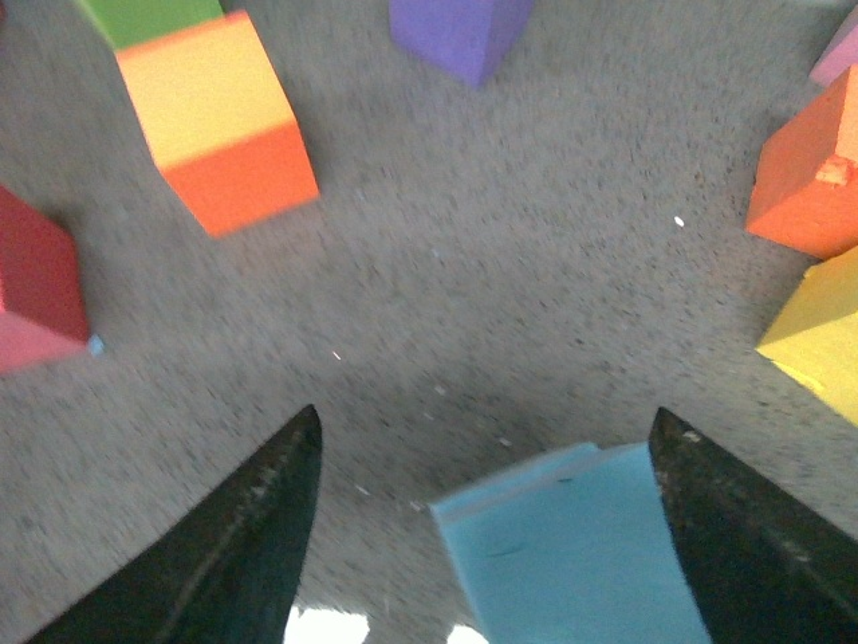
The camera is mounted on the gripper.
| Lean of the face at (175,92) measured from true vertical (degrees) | 88 |
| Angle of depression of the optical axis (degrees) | 68 |
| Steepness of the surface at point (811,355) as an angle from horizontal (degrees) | 89 |
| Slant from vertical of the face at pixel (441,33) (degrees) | 15 |
